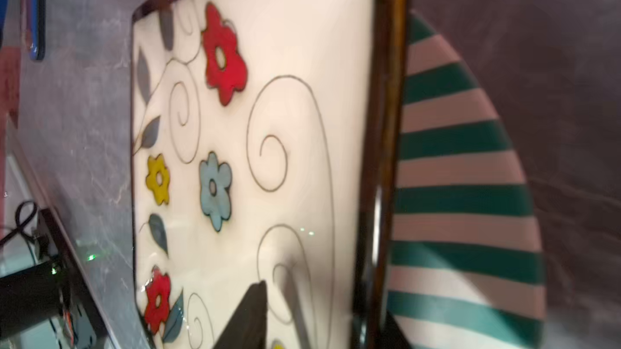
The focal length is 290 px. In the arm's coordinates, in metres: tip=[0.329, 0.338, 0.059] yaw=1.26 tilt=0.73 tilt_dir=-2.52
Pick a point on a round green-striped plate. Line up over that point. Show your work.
Round green-striped plate: at (458, 195)
Spot straight below the gripper: (314, 294)
Error right in the picture ≈ 0.037 m
Error up in the picture ≈ 0.030 m
Picture right, in the arm's axes = (cos(yaw), sin(yaw)) = (cos(1.26), sin(1.26)) = (0.306, 0.952)
Picture up, in the arm's axes = (-sin(yaw), cos(yaw)) = (-0.952, 0.306)
Move = error right × picture right + error up × picture up = 0.037 × (0.306, 0.952) + 0.030 × (-0.952, 0.306) = (-0.017, 0.044) m
Target = tip + move = (0.329, 0.338) + (-0.017, 0.044) = (0.312, 0.382) m
Distance to move = √((-0.017)² + 0.044²) = 0.047 m
Lined up already (within 0.02 m)? 0.047 ≥ 0.02, so no
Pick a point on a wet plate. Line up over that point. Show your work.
Wet plate: at (277, 105)
Spot straight below the gripper: (314, 294)
Error right in the picture ≈ -0.017 m
Error up in the picture ≈ 0.060 m
Picture right, in the arm's axes = (cos(yaw), sin(yaw)) = (cos(1.26), sin(1.26)) = (0.306, 0.952)
Picture up, in the arm's axes = (-sin(yaw), cos(yaw)) = (-0.952, 0.306)
Move = error right × picture right + error up × picture up = -0.017 × (0.306, 0.952) + 0.060 × (-0.952, 0.306) = (-0.062, 0.002) m
Target = tip + move = (0.329, 0.338) + (-0.062, 0.002) = (0.267, 0.340) m
Distance to move = √((-0.062)² + 0.002²) = 0.062 m
Lined up already (within 0.02 m)? 0.062 ≥ 0.02, so no
